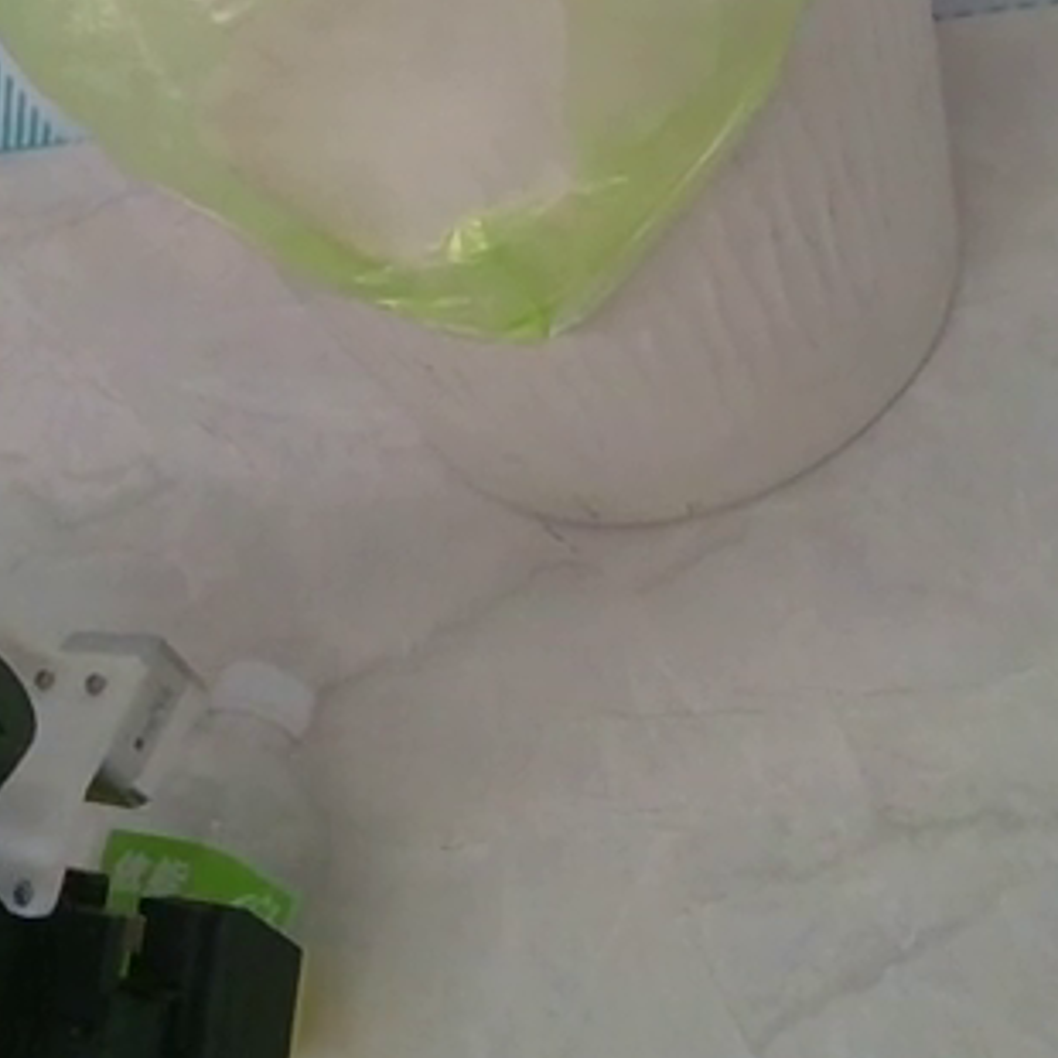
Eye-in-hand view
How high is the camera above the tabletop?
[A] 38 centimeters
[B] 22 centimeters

[A]

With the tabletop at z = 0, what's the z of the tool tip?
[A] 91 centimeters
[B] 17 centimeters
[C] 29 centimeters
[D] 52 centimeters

[C]

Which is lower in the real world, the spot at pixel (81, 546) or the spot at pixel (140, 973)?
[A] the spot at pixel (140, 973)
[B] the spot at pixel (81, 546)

[B]

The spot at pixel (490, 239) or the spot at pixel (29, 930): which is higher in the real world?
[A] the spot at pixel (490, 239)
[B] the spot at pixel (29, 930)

[A]

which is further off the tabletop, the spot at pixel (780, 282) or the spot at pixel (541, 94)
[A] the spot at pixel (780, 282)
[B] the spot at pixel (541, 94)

[B]

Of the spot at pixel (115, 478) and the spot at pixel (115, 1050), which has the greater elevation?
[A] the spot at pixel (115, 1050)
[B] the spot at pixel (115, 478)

[A]

